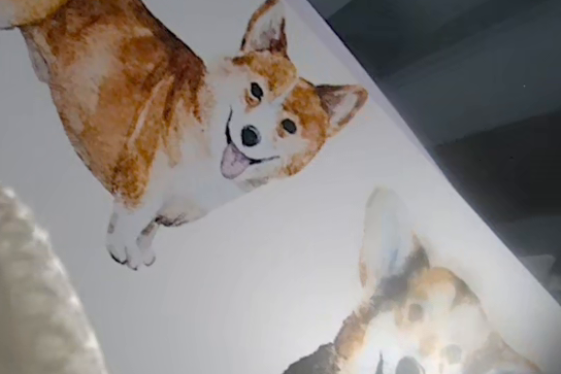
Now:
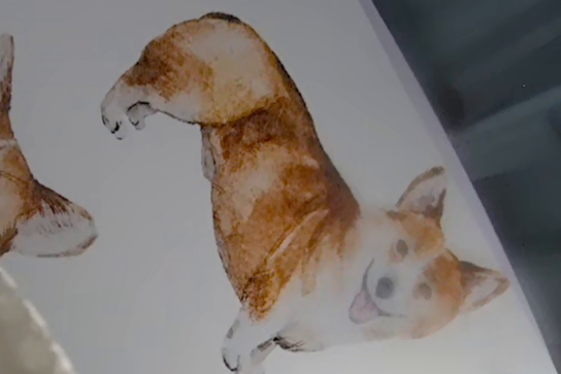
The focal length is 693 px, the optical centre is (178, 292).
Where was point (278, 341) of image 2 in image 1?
[160, 220]
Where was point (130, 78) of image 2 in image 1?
out of view
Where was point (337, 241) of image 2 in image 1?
[191, 104]
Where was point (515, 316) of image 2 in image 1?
[383, 123]
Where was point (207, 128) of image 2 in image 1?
[28, 28]
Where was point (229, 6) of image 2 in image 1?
out of view
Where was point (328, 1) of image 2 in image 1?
out of view
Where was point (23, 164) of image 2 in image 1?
out of view
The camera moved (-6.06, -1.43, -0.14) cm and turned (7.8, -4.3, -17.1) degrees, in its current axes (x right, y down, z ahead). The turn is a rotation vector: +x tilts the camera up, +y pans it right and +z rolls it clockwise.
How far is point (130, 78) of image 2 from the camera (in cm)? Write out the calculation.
Same point in image 1: out of view, so can't triangulate
Depth by eye ≈ 68.6 cm
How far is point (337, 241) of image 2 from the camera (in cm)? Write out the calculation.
Same point in image 1: (191, 104)
Lens distortion: small, but non-square pixels can throw off triangulation
Depth by eye ≈ 71.2 cm
